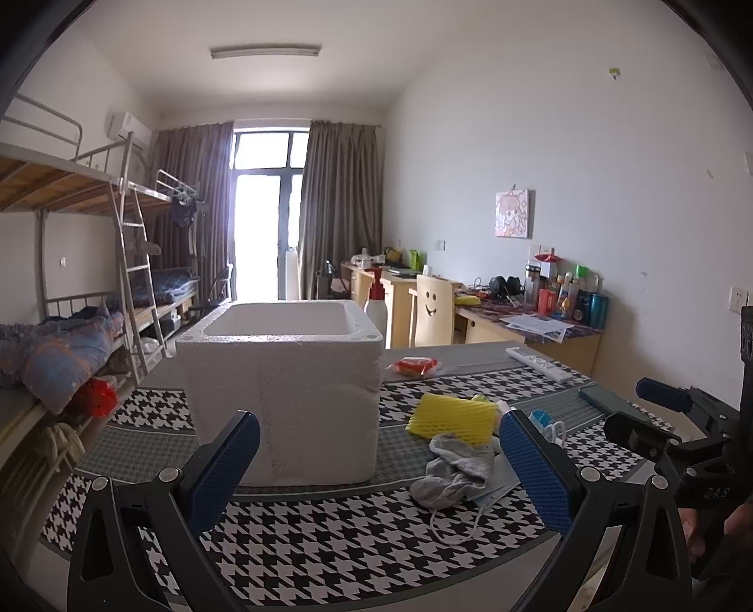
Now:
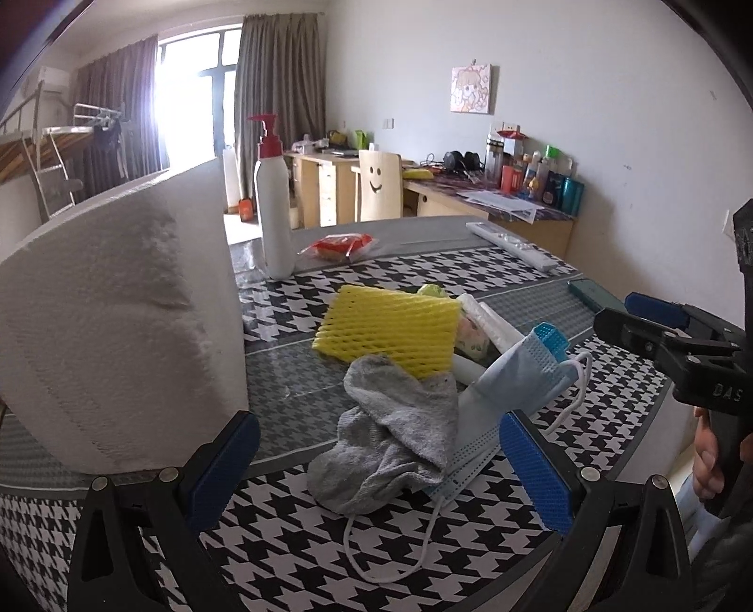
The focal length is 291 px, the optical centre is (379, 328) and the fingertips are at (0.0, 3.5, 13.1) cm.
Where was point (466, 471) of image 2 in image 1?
[497, 493]
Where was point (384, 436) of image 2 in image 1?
[454, 471]
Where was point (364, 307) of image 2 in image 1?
[438, 407]
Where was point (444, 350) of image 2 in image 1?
[486, 431]
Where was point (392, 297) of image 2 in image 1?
[456, 401]
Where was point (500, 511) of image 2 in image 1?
[518, 514]
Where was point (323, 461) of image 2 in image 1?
[420, 482]
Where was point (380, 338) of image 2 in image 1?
[448, 425]
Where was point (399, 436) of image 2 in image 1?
[462, 468]
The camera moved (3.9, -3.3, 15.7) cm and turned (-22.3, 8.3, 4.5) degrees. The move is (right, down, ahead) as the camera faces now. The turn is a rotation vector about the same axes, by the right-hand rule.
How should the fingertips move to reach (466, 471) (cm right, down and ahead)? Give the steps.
Match in image 1: (497, 493)
Lens distortion: too large to triangulate
Estimated depth ≈ 15.7 cm
Right of the camera ≈ 5.3 cm
Down from the camera ≈ 8.8 cm
From the fingertips = (right, down, depth) - fingertips = (5.3, 8.8, 15.7) - (0.0, 3.5, 13.1) = (5.3, 5.3, 2.6) cm
Is that point where the fingertips would close? no
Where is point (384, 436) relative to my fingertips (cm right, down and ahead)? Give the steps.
Match in image 1: (454, 471)
Lens distortion: too large to triangulate
Estimated depth ≈ 16.3 cm
Right of the camera ≈ 0.3 cm
Down from the camera ≈ 6.4 cm
From the fingertips = (right, down, depth) - fingertips = (0.3, 6.4, 16.3) - (0.0, 3.5, 13.1) = (0.3, 2.9, 3.2) cm
Is that point where the fingertips would close? no
